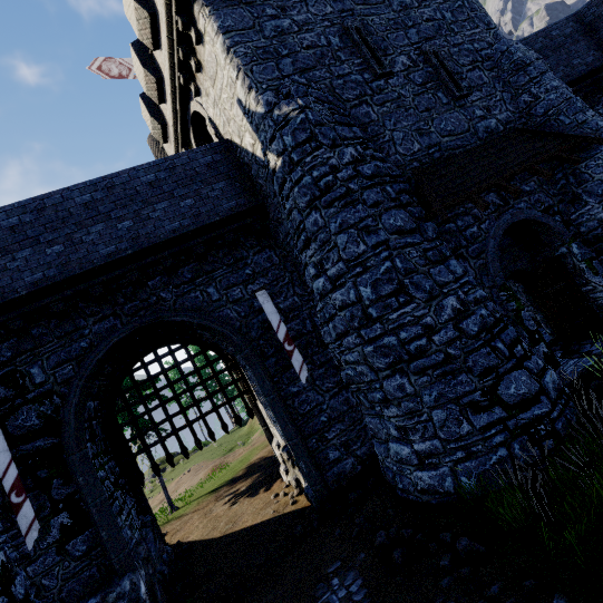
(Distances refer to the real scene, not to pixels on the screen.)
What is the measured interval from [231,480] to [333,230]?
14.3 m

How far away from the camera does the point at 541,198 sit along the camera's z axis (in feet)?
35.3

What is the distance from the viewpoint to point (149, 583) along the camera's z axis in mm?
9156

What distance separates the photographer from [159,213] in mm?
10168

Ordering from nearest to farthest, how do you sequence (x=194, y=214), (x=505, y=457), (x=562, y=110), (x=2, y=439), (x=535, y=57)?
(x=505, y=457) → (x=2, y=439) → (x=194, y=214) → (x=562, y=110) → (x=535, y=57)

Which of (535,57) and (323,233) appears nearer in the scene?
(323,233)

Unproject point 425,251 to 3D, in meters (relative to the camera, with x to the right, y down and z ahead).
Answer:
(2.73, -1.13, 8.07)

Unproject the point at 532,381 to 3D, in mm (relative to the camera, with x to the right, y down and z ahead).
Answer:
(4671, 1612, 7624)

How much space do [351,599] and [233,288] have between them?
300 inches

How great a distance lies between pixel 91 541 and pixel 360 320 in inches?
321

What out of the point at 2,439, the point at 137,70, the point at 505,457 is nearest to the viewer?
the point at 505,457

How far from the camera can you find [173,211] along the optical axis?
406 inches

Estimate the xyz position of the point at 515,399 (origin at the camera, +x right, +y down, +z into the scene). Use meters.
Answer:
(4.14, 1.89, 7.28)

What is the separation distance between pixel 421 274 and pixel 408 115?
5360 mm

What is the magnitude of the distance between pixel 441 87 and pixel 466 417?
31.0 ft

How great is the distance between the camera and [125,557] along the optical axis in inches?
332

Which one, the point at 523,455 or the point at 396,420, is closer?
the point at 523,455

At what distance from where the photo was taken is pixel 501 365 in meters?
7.47

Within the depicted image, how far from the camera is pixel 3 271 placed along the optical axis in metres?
8.65

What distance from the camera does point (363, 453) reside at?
10.8 m

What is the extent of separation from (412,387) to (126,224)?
28.1ft

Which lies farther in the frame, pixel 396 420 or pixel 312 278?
pixel 312 278

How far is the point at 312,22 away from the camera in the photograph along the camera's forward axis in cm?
989
